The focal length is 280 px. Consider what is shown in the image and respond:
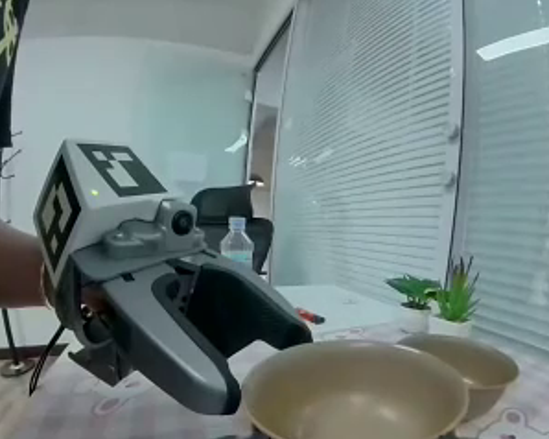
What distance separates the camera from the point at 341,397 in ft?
0.389

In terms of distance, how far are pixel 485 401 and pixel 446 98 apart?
23.20 inches

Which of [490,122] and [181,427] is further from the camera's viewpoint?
[490,122]

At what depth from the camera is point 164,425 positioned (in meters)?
0.185

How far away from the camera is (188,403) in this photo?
113 millimetres

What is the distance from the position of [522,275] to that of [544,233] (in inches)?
3.09

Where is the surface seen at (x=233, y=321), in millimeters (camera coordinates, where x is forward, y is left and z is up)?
(213, 35, -78)

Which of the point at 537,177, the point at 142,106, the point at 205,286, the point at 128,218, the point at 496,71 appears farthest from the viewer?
the point at 142,106

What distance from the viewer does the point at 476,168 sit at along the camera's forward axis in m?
0.443

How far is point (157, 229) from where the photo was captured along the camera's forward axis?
0.640 feet

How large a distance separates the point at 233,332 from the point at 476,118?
1.831 feet

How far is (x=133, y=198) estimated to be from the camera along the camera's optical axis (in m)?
0.181

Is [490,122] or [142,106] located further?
[142,106]

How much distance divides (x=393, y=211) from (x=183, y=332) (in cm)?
61.6

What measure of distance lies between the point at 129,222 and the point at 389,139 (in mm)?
667

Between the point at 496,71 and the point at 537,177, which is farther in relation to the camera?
the point at 496,71

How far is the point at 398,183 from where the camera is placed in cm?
63.7

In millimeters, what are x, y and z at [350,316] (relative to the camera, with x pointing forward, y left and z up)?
(479, -138, -176)

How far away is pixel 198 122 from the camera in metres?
2.242

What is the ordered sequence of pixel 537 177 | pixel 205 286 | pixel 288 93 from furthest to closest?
pixel 288 93 > pixel 537 177 > pixel 205 286

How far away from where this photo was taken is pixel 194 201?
1.263 metres

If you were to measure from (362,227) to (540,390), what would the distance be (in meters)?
0.613

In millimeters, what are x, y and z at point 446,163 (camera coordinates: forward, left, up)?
(484, -320, 127)
